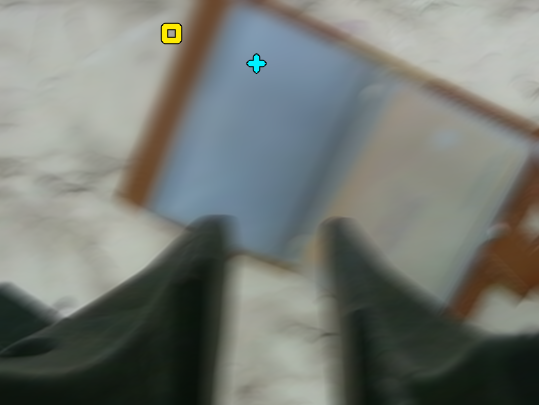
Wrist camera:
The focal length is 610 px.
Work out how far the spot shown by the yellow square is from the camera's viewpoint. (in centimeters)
Depth: 28.8 cm.
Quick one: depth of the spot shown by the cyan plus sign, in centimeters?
24.3 cm, roughly.
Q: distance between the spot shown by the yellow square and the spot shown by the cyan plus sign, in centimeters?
My estimate is 6.5 cm.
